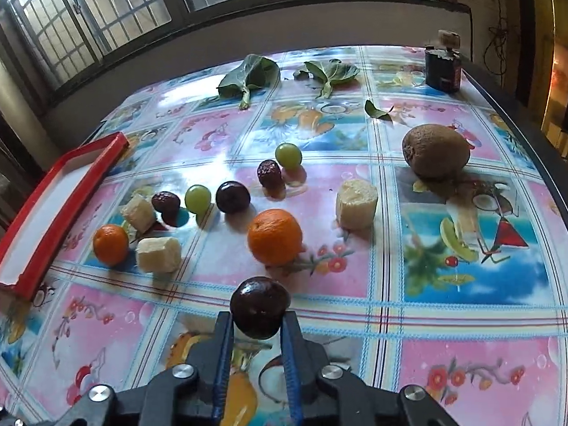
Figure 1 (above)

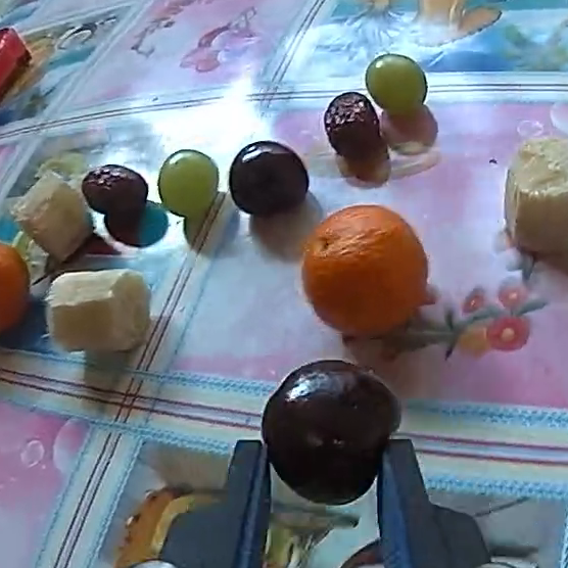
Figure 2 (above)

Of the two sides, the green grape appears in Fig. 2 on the left.
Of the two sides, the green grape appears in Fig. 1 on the left.
